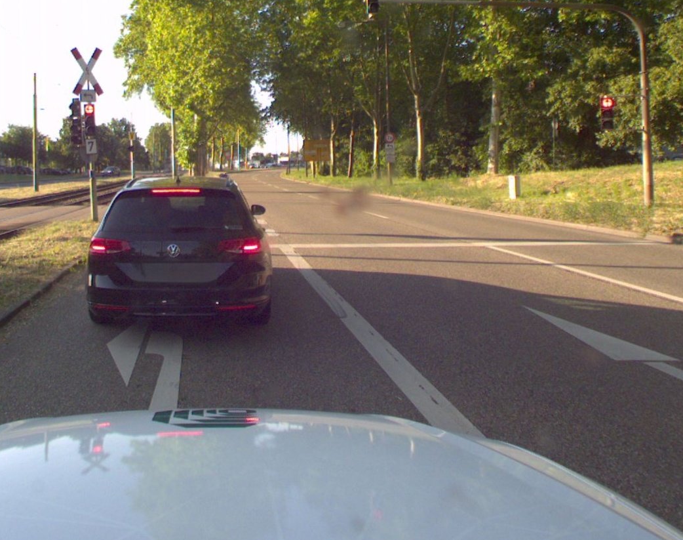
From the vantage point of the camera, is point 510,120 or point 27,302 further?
point 510,120

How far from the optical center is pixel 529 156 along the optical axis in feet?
137

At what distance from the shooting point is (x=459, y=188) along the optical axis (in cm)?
2737

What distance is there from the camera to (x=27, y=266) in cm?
843

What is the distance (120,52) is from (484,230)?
171 feet

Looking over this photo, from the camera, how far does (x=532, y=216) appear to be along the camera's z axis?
19565 mm

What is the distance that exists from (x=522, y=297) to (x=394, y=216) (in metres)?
12.4

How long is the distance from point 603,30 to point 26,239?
32549 mm

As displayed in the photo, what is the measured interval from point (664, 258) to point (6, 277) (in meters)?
10.1

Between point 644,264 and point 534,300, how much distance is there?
3.85m

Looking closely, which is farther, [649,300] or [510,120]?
[510,120]

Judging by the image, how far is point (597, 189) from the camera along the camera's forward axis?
21852mm

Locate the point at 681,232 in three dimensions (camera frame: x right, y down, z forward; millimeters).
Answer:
(6420, -863, 14404)

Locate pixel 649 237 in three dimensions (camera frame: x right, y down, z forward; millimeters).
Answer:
(6080, -810, 14972)

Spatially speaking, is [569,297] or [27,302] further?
[569,297]

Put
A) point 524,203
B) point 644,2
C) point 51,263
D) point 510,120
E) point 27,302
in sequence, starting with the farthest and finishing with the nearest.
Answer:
point 510,120, point 644,2, point 524,203, point 51,263, point 27,302

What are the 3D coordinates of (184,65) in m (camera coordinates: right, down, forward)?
(-10.25, -13.11, 39.22)

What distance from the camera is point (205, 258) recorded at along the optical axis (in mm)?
5425

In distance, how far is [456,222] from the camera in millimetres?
18253

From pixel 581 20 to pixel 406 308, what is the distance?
100 ft

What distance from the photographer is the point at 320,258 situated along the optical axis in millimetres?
10825

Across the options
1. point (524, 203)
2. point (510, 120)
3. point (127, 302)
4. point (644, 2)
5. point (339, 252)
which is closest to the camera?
point (127, 302)

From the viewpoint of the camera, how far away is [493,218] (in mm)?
19755
